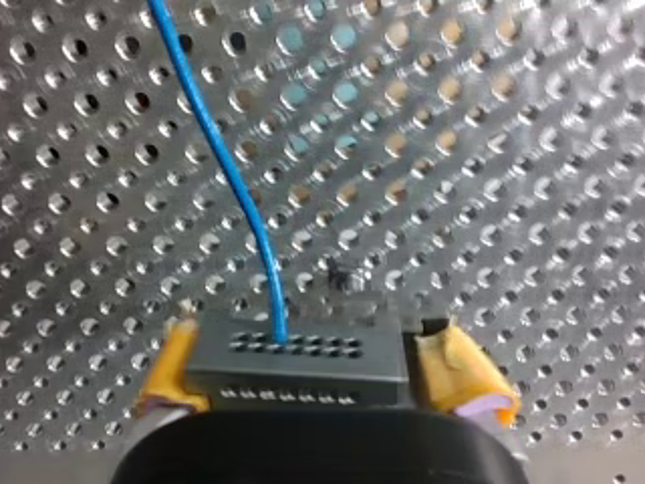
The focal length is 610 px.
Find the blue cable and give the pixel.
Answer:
[228,170]

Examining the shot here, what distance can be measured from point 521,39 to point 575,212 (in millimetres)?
75

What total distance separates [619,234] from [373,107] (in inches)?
4.64

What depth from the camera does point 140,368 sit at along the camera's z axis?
28.9cm

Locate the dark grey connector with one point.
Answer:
(299, 364)

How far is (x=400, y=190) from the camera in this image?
0.251 meters

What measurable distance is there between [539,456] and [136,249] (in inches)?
8.82

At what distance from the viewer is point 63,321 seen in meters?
0.279

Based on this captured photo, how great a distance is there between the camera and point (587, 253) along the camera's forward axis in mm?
263

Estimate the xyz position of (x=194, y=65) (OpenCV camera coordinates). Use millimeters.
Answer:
(-48, -67, 231)

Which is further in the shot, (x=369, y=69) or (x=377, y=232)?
(x=377, y=232)

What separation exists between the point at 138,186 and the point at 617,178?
0.195 metres

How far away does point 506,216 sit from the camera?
256 millimetres

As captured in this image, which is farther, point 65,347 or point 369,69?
point 65,347

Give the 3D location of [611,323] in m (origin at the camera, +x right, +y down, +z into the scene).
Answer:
(0.131, 0.037, 0.277)

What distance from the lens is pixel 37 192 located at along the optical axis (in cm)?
25.2

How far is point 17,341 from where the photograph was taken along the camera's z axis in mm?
283

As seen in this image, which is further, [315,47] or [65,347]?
[65,347]

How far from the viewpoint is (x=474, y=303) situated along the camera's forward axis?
0.895 ft
